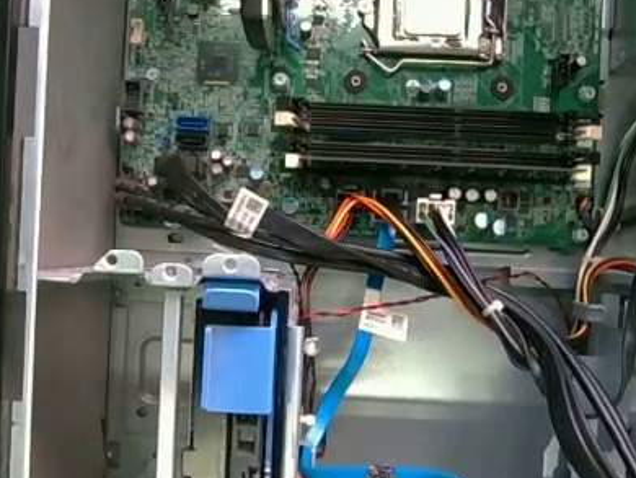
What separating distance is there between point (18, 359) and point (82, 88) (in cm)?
13.7

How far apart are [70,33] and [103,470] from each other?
0.215 meters

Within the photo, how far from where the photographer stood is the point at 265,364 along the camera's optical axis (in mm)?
194

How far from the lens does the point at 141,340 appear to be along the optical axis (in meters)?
0.345

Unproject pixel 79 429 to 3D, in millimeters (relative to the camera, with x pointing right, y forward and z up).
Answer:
(-110, 288, -88)

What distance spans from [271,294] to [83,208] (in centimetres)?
12.5

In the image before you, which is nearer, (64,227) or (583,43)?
(64,227)

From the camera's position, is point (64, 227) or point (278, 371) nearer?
point (278, 371)

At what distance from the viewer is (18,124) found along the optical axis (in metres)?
0.180

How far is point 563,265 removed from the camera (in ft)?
1.130

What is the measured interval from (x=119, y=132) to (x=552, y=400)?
23.6 cm

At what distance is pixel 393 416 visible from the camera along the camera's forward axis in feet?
1.152

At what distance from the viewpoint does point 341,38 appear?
0.336 m

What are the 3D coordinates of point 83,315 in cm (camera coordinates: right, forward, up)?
(-11.0, 29.7, -3.6)

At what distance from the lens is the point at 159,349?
34.6 cm

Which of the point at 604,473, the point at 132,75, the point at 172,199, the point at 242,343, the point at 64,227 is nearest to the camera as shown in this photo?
the point at 242,343

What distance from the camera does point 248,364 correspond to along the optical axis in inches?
7.61

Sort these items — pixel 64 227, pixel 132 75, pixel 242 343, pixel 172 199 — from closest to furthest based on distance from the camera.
pixel 242 343 → pixel 64 227 → pixel 172 199 → pixel 132 75

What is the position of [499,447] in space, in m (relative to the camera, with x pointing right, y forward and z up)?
(0.098, 0.352, -0.113)

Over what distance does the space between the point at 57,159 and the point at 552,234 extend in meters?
0.240

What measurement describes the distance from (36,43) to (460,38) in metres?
0.218

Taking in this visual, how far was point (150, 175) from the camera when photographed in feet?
1.079

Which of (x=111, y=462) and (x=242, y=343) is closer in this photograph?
(x=242, y=343)
